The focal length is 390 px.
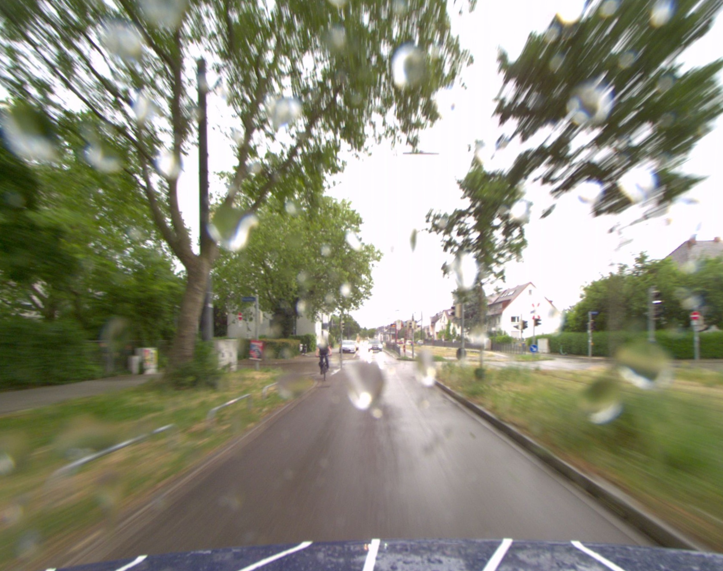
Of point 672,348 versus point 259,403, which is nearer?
point 259,403

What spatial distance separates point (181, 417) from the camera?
7811 millimetres

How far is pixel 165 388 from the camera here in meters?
10.8

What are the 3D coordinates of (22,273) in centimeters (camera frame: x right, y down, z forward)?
(-864, -23, 1051)

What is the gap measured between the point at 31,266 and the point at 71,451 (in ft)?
19.4

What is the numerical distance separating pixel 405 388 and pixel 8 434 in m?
9.67

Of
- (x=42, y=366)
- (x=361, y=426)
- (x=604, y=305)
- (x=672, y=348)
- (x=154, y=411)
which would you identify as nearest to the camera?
(x=361, y=426)

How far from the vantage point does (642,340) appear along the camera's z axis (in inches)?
1101

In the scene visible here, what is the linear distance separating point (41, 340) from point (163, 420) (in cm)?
624

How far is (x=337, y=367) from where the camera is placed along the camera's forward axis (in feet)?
73.7

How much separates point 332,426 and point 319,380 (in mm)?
9180

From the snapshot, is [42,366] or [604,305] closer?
[42,366]

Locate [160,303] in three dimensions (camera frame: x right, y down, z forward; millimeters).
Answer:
(-8164, 813, 16311)

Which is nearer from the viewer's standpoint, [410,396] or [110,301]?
[410,396]

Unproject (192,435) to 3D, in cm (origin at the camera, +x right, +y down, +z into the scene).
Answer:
(-287, 256, 645)

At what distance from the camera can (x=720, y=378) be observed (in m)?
11.5

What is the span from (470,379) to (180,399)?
322 inches

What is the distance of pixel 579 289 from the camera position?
36.0m

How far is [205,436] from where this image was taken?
6.14 meters

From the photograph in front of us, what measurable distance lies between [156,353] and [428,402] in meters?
12.8

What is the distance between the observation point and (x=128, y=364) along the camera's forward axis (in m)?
14.8

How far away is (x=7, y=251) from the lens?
10088 mm

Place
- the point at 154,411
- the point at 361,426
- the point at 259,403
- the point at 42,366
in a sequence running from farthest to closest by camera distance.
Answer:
the point at 42,366 > the point at 259,403 > the point at 154,411 > the point at 361,426
